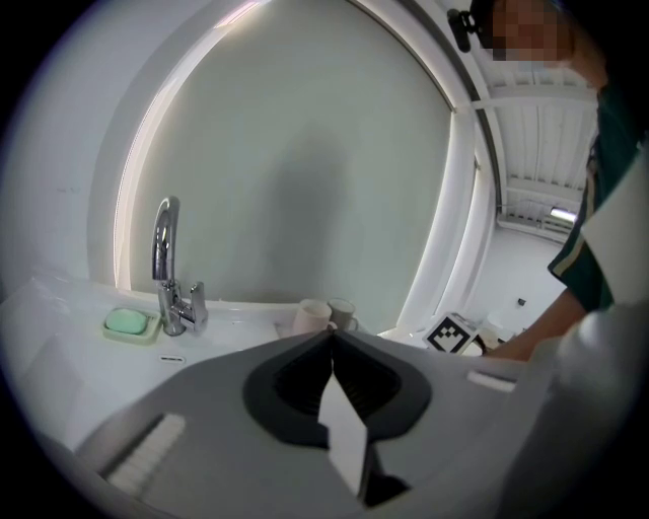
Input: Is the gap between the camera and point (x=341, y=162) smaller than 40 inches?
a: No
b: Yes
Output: b
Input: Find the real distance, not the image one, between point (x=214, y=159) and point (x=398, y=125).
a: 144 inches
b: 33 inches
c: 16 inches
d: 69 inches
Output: b
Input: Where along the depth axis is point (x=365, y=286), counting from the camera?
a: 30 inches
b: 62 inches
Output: a
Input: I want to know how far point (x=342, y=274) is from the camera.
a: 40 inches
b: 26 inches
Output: b
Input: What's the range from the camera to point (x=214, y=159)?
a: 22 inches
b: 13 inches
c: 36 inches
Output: b
